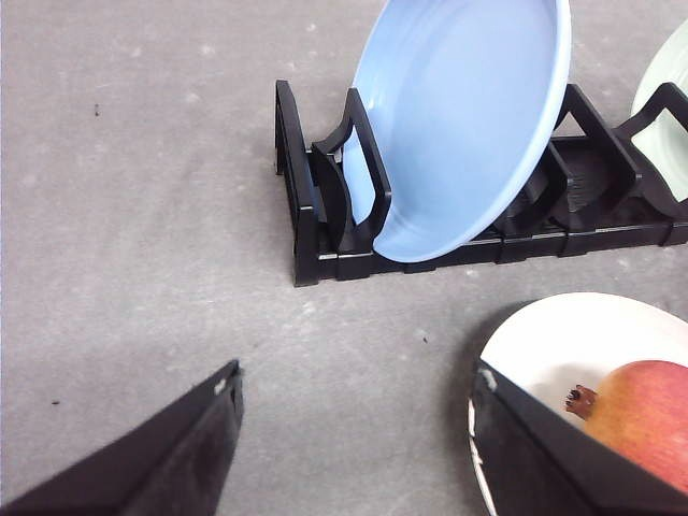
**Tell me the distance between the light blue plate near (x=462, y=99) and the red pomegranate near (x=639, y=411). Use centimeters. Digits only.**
20.5

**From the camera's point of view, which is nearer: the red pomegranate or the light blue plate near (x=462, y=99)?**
red pomegranate

